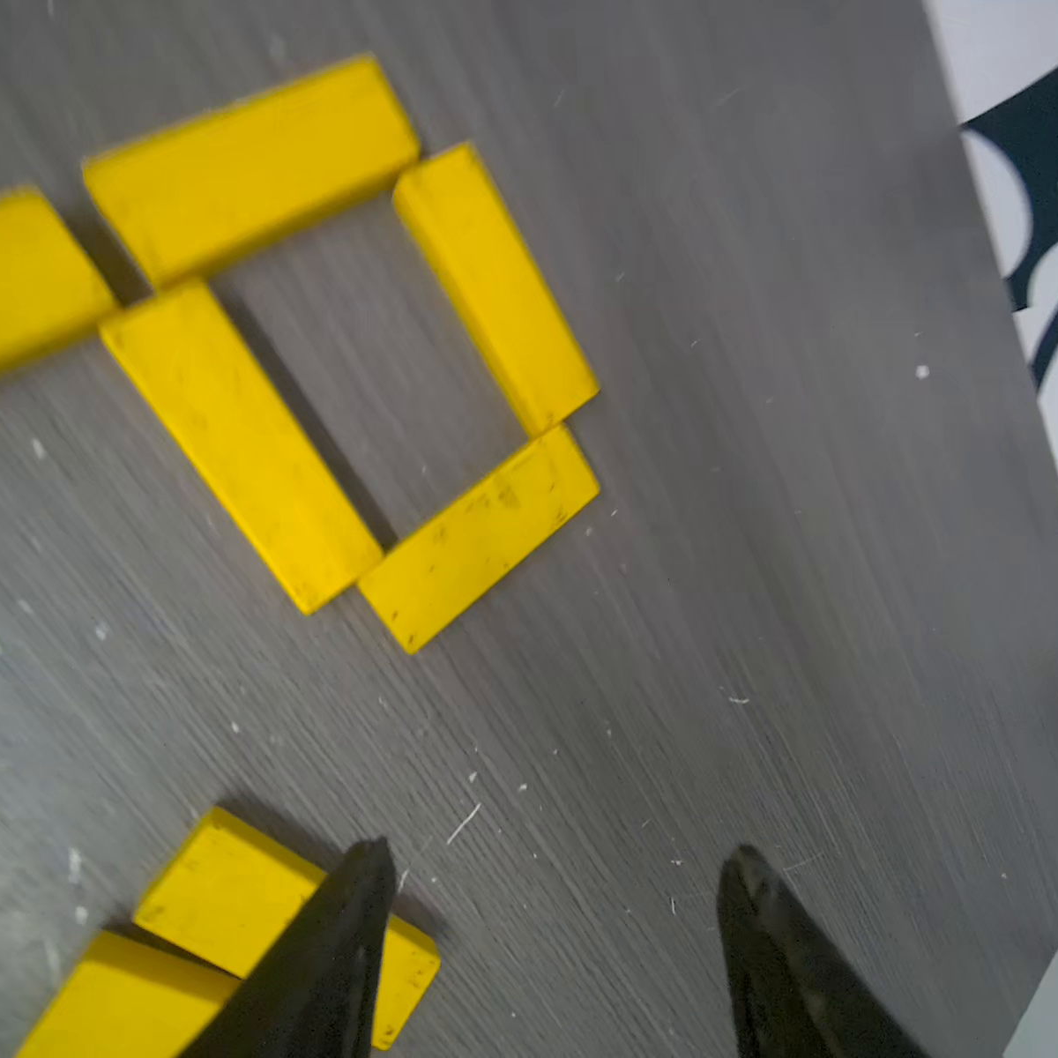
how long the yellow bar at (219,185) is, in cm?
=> 9.1 cm
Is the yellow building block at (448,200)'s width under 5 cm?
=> Yes
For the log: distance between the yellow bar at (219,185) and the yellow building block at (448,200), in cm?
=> 6.7 cm
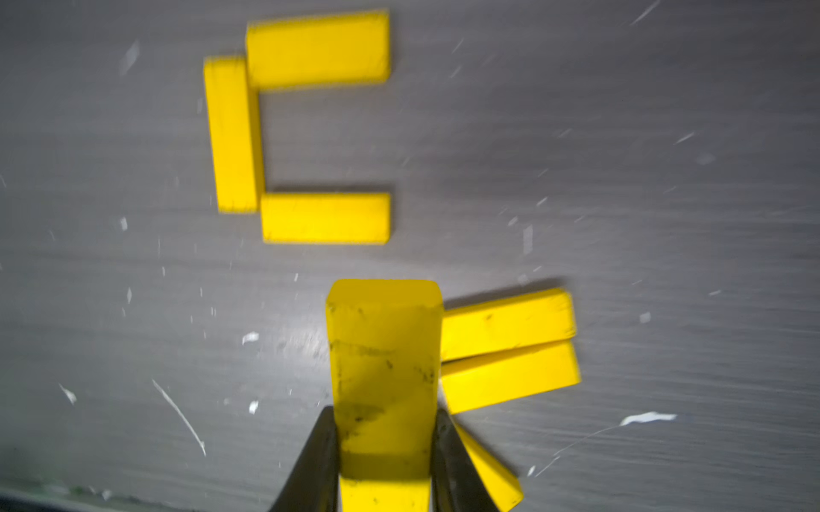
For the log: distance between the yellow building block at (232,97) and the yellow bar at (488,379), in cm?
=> 24.4 cm
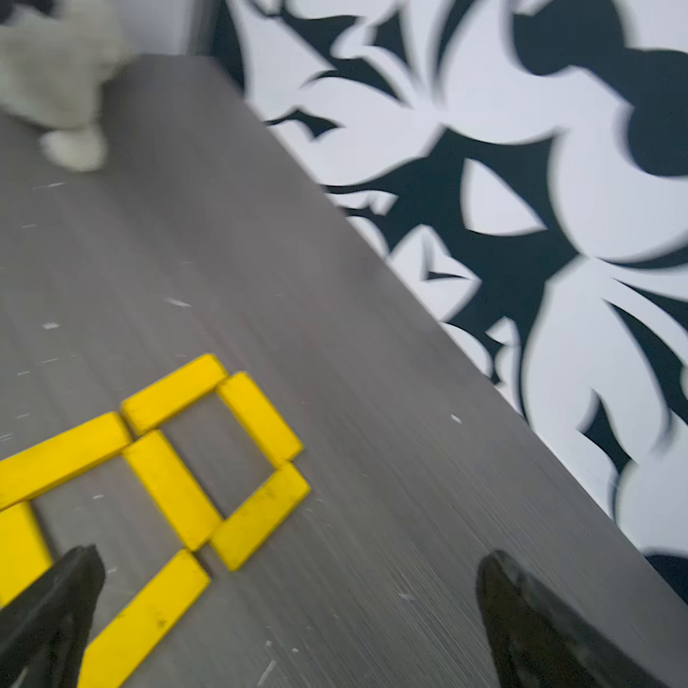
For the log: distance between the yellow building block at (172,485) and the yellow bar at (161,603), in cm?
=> 7.1 cm
